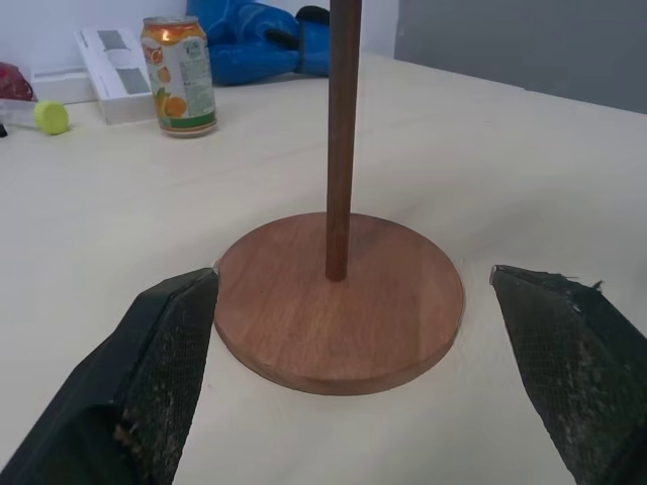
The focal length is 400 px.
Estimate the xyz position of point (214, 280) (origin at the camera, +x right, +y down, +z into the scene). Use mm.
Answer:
(-27, 9, 99)

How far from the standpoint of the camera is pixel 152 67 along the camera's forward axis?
393 mm

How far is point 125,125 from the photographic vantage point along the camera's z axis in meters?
0.458

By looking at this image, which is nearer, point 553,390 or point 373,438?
point 553,390

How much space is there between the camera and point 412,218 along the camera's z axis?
299 millimetres

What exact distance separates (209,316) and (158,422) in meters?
0.033

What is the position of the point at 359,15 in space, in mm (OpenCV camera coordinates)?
(13, -85, 147)

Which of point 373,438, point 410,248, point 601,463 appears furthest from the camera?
point 410,248

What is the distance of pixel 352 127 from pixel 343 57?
29mm

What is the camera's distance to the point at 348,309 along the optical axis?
0.208 metres

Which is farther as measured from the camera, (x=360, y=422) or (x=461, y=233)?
(x=461, y=233)

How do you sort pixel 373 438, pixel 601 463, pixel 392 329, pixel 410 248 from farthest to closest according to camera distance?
1. pixel 410 248
2. pixel 392 329
3. pixel 373 438
4. pixel 601 463

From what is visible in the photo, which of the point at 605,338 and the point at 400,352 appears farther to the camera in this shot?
the point at 400,352

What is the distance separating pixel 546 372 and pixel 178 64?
0.422 metres

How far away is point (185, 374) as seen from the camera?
7.6 centimetres

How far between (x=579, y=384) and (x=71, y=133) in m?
0.504

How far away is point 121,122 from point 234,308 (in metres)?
0.370

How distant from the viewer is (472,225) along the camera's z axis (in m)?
0.293

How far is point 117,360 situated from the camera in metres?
0.061

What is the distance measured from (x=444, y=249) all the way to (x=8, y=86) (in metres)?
0.562

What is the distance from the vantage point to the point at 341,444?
0.516 ft

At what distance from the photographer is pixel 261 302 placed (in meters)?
0.209

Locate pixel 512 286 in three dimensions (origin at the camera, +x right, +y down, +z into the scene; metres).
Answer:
(0.044, 0.010, 0.093)
